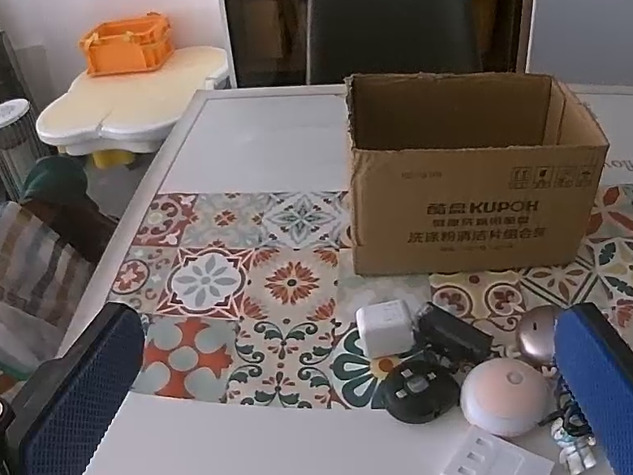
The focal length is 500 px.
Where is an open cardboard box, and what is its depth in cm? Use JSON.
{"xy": [473, 182], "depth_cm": 41.5}
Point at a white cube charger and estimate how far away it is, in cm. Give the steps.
Position in the image: (384, 328)
Endpoints: (359, 335), (412, 322)
Size in the image = √((412 - 359)² + (335 - 322)²) = 55 px
Real size ≈ 4.4 cm
Depth = focal length · real size / size in the image = 500 · 4.4 / 55 = 40.0 cm
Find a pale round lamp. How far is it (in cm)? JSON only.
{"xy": [497, 397], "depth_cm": 33.9}
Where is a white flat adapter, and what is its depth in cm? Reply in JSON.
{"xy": [497, 470], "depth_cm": 30.3}
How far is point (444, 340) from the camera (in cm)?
39.8
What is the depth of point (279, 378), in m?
0.398
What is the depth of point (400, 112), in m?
0.540
